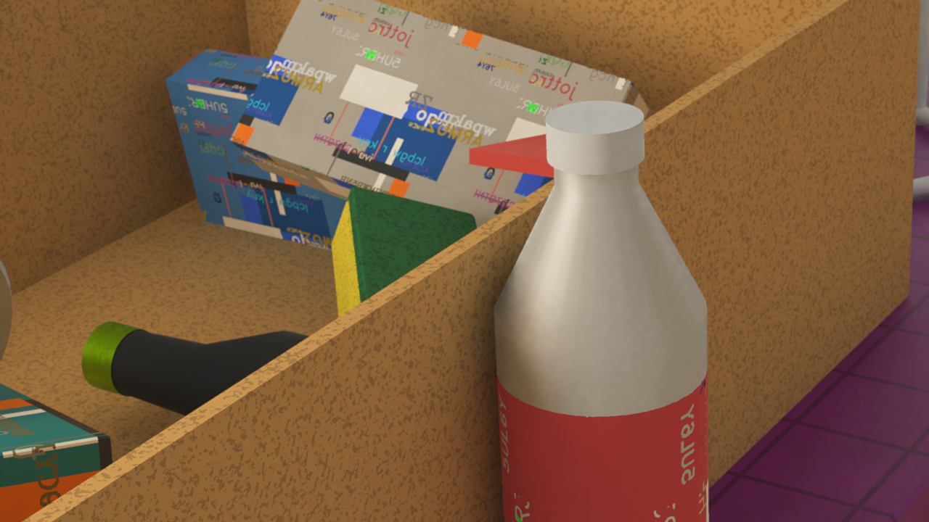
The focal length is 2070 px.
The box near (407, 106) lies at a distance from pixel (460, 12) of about 14.0 cm.
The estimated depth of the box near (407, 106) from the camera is 95.0 cm.
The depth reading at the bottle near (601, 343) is 62.6 cm.
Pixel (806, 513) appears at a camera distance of 81.8 cm.
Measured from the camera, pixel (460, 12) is 107.5 cm away.
